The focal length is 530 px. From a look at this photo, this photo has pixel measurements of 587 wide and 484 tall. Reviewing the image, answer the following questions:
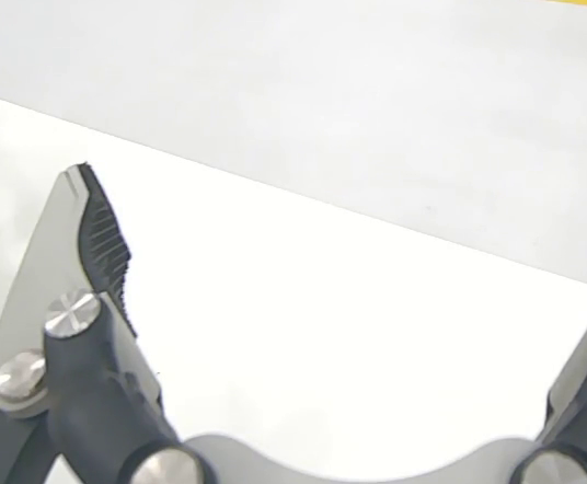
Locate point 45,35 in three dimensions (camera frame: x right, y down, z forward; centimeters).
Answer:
(-89.9, -73.5, 187.7)

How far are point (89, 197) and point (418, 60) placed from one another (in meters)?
1.465

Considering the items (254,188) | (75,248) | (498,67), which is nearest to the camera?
(75,248)

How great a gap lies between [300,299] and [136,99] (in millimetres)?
1332

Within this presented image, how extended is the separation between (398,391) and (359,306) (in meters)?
0.068

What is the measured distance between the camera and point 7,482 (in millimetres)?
81

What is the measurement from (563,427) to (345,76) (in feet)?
4.840

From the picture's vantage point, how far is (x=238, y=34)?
5.507ft

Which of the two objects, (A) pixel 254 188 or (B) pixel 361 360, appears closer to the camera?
(B) pixel 361 360

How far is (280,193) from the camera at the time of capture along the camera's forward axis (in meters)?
0.477

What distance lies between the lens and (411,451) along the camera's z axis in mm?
338

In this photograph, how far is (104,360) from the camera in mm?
81

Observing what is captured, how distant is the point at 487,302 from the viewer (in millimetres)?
374

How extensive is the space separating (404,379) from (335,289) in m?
0.086

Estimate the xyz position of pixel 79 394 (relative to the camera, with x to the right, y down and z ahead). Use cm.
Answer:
(-2.8, 1.9, 7.8)

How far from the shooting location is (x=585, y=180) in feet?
3.530

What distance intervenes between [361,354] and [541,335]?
12.4 centimetres

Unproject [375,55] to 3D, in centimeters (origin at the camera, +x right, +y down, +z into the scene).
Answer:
(22.0, -55.6, 147.8)

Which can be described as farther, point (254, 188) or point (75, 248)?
point (254, 188)

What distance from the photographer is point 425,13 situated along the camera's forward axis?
5.119 feet

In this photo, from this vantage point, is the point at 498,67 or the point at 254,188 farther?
the point at 498,67

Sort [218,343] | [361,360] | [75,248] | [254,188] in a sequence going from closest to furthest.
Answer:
[75,248]
[361,360]
[218,343]
[254,188]

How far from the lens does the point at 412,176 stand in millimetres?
1193
